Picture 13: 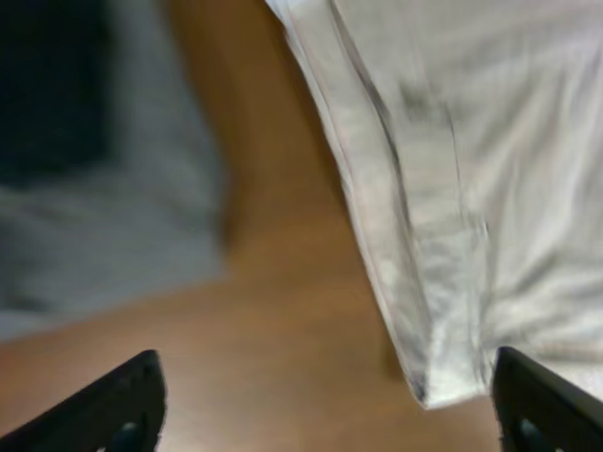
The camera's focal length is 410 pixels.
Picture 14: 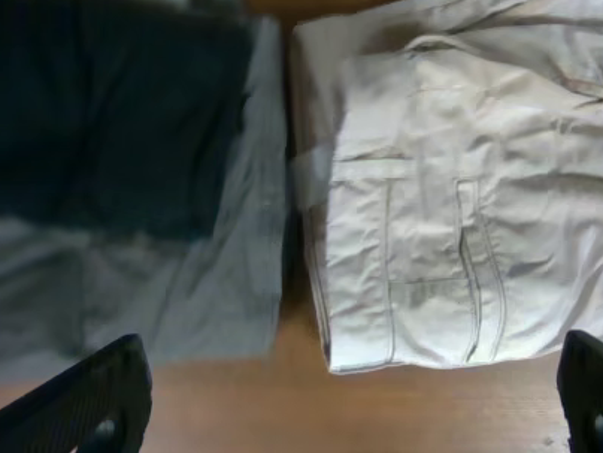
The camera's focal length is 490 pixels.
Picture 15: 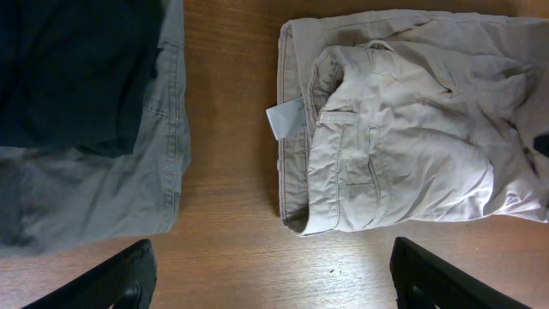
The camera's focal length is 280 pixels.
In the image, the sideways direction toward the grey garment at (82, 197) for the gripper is left.
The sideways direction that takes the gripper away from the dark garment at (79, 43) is right.
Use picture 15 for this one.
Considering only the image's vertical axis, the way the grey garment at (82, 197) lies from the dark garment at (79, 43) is down.
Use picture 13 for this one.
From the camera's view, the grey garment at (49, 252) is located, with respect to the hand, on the left.
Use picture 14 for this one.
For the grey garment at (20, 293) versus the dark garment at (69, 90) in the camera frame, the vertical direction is down.
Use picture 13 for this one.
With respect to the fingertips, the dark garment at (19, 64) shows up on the left side of the frame.
